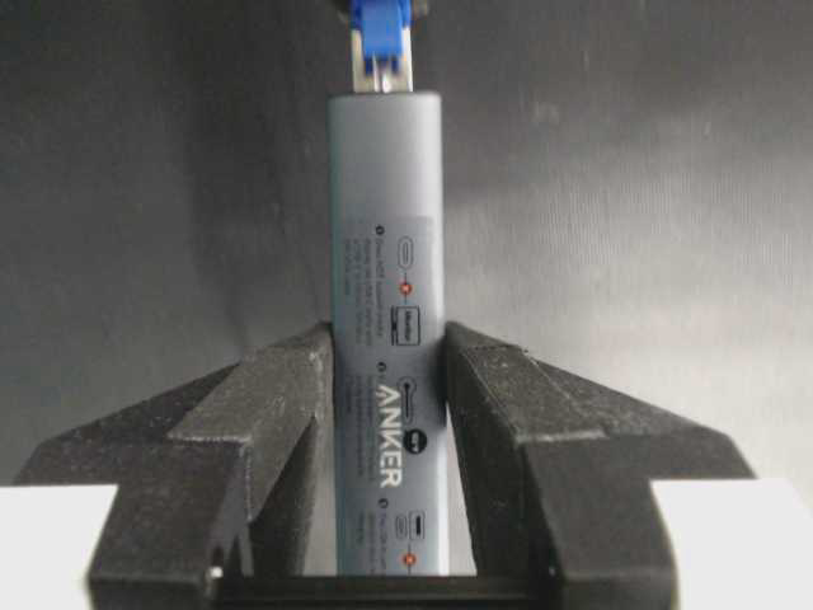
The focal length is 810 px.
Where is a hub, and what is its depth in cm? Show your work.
Location: (386, 253)
Edges: (332, 304), (443, 302)
Apparent size = sqrt((443 - 332)**2 + (304 - 302)**2) = 111 px
Actual size ~ 2.1 cm
Depth = focal length * actual size / apparent size = 810 * 2.1 / 111 = 15.3 cm
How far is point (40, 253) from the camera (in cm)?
23.2
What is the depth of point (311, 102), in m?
0.224
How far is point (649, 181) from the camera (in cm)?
22.7
